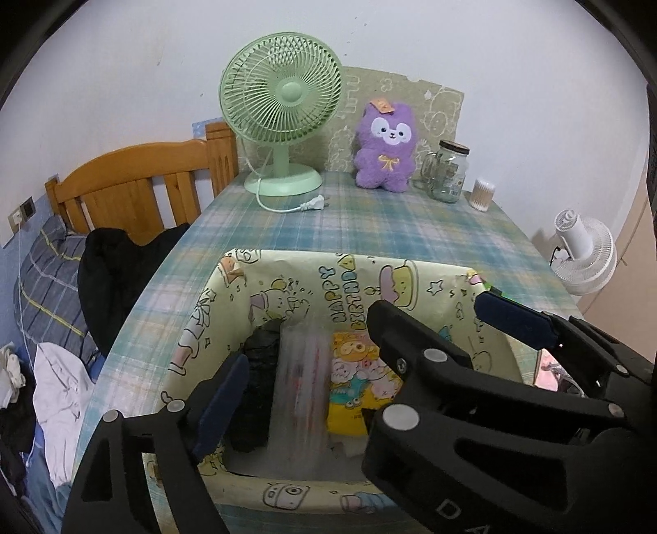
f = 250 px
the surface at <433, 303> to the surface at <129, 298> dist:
0.715 m.
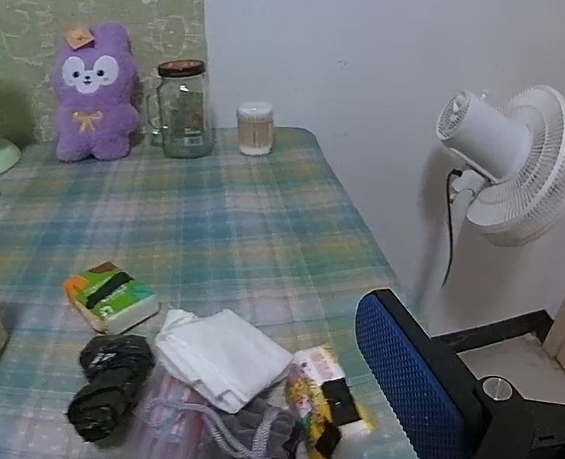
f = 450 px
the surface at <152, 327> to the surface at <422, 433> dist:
0.305 m.
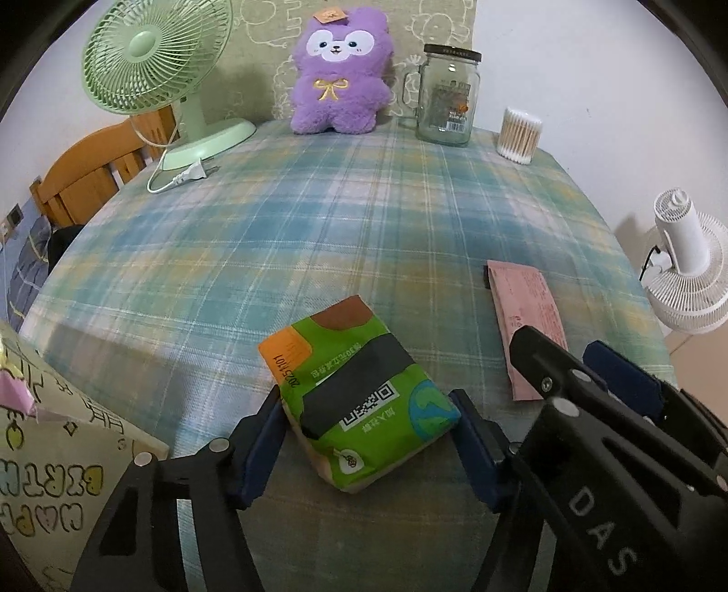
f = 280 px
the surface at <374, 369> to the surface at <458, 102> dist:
0.340 m.
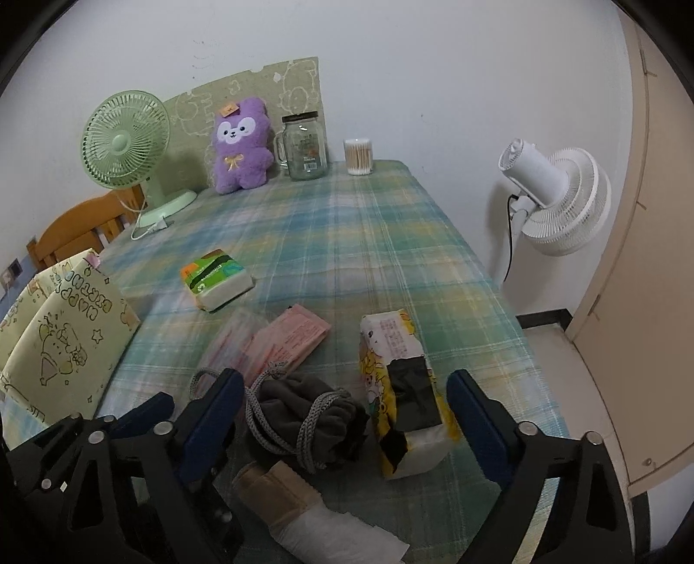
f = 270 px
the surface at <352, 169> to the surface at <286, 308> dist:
0.382 m.
